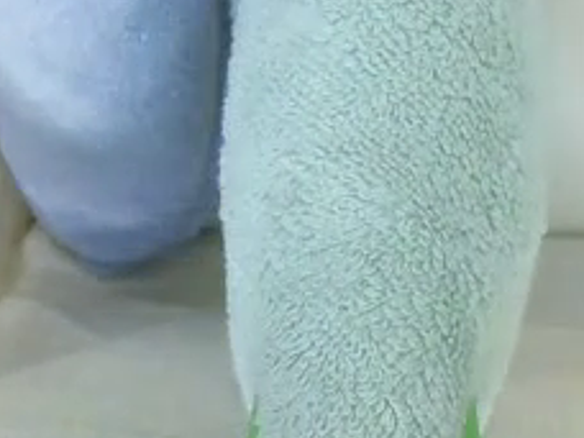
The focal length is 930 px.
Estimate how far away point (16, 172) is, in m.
0.27
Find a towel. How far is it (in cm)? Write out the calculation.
Pixel: (380, 98)
Endpoints: (224, 179), (541, 179)
Apparent size = 541 - 224 = 317 px
Physical size ~ 4.8 cm
Distance from the camera = focal length * physical size / apparent size = 930 * 4.8 / 317 = 14.1 cm
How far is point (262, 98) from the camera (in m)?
0.14
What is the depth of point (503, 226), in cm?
13.3
